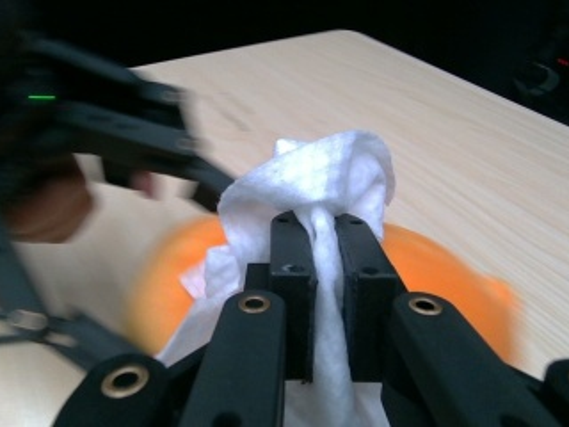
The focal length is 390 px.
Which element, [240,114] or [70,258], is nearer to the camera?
[70,258]

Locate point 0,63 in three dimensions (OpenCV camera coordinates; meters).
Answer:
(-0.084, -0.044, 0.111)

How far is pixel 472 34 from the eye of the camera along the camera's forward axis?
4.474 ft

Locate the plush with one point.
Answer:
(425, 274)

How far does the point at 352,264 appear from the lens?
78 millimetres

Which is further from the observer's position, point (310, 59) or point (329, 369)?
point (310, 59)

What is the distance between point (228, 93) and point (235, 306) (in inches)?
16.63

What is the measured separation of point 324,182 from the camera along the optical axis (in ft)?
0.333

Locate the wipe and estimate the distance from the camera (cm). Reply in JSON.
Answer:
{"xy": [319, 191], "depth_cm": 10.0}

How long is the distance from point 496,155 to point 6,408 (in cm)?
44.1

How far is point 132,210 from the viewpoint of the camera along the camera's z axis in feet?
0.976

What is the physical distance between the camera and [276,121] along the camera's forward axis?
1.359ft

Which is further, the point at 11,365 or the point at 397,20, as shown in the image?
the point at 397,20

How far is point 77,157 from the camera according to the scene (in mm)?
165

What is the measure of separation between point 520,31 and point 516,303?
1392 mm

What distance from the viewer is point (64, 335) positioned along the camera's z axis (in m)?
0.109

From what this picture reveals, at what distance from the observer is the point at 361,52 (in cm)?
59.4

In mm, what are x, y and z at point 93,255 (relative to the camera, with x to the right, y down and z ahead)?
(-131, 29, 262)
